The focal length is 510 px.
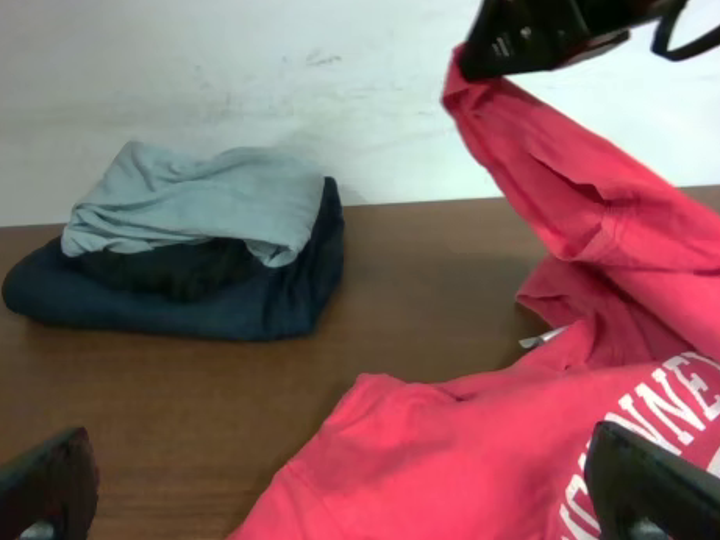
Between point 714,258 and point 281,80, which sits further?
point 281,80

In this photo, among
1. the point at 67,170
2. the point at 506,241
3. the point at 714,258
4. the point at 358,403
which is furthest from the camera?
the point at 67,170

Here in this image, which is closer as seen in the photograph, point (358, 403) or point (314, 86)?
point (358, 403)

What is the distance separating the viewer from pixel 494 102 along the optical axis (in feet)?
1.02

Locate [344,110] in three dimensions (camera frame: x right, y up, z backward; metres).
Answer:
(-0.018, 0.180, -0.571)

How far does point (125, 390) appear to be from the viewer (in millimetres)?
359

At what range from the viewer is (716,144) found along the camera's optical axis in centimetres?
59.1

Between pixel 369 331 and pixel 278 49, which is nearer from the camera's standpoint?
pixel 369 331

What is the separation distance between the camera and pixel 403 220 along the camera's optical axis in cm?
57.9

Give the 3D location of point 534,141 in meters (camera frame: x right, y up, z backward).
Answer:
(0.101, 0.074, -0.295)

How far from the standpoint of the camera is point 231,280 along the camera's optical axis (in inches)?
15.98

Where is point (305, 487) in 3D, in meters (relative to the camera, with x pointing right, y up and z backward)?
(-0.029, -0.114, -0.264)

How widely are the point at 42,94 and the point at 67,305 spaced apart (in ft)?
0.97

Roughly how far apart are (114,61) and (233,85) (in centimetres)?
13.0

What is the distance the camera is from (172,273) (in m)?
0.40

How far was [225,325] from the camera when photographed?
39.1 centimetres

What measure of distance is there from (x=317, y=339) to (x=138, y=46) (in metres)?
0.38

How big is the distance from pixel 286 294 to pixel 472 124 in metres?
0.19

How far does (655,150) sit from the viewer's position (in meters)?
0.59

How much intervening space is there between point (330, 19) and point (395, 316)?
32.1cm

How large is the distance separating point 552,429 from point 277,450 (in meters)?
0.16

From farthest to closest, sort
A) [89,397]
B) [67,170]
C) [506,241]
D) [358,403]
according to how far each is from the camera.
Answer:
1. [67,170]
2. [506,241]
3. [89,397]
4. [358,403]

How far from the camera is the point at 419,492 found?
25.5 cm
